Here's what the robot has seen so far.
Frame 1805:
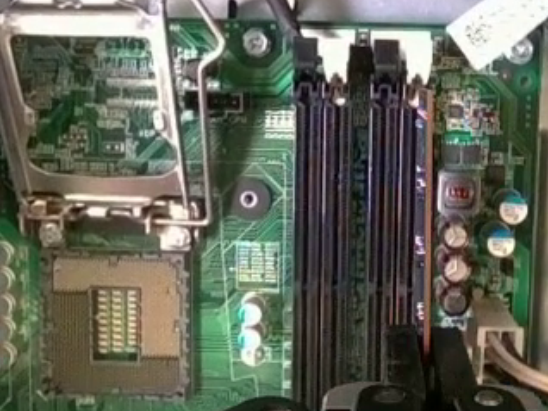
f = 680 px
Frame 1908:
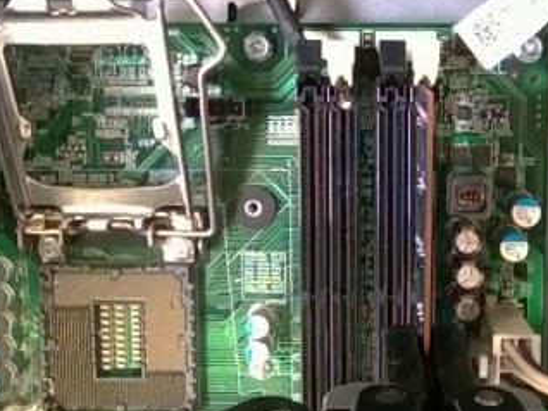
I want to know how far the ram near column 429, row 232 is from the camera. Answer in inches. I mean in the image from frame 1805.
7.1in.

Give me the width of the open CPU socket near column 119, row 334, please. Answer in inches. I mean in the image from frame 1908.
1.6in.

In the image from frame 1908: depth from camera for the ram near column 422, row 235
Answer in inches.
6.7in.

